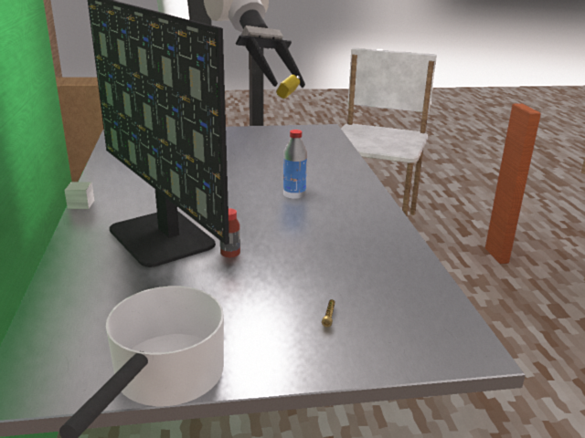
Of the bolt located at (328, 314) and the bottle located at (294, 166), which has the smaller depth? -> the bolt
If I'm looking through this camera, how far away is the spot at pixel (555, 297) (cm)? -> 244 cm
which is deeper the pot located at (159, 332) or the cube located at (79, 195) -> the cube
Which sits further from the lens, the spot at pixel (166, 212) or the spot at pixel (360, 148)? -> the spot at pixel (360, 148)
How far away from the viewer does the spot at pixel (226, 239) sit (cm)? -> 101 cm
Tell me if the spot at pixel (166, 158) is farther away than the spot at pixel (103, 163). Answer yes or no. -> no
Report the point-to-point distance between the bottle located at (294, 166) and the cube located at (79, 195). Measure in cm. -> 52 cm
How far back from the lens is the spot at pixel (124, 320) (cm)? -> 90 cm
